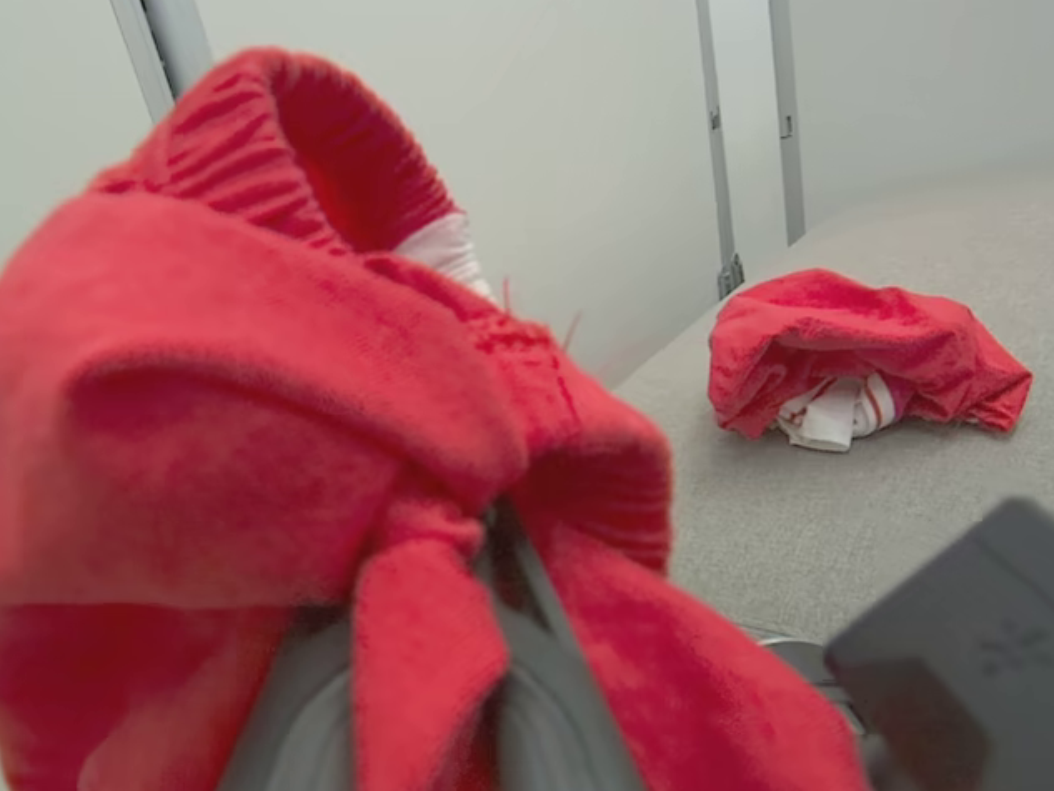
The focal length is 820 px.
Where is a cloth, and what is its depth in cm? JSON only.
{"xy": [808, 328], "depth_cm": 47.7}
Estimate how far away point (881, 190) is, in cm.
122.0
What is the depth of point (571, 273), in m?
1.142
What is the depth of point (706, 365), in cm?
70.5
